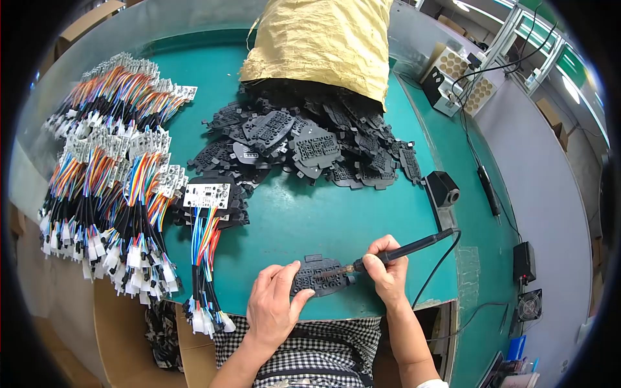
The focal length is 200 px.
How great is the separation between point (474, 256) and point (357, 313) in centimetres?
40.2

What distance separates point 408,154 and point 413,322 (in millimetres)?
400

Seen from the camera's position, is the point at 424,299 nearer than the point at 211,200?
No

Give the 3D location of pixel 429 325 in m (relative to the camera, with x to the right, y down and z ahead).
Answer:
(0.901, 0.959, 1.124)

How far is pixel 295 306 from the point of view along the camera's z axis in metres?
0.26

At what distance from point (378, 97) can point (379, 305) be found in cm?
43.9

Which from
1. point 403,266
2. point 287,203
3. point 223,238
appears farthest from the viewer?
point 287,203

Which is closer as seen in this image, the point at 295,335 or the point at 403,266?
the point at 403,266

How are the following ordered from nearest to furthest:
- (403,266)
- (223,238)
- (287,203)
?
(403,266) < (223,238) < (287,203)

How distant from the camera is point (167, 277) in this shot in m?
0.23

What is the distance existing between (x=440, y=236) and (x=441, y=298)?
0.25m

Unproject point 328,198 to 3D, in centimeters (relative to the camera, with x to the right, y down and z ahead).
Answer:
(3.0, -0.7, 37.6)

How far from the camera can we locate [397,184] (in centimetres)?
42.9

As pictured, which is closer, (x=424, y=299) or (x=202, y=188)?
(x=202, y=188)

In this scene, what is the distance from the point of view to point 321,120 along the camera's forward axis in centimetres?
40.1

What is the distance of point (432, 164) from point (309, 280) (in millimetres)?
472

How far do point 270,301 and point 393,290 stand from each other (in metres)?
0.17

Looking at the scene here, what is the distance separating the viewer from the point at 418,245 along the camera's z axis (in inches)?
9.11

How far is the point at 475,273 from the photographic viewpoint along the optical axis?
387mm

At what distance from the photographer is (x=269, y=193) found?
354 mm

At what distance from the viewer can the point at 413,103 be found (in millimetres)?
636

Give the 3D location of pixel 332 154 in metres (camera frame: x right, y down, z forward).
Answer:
(0.038, -0.090, 0.370)

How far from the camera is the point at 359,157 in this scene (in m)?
0.41
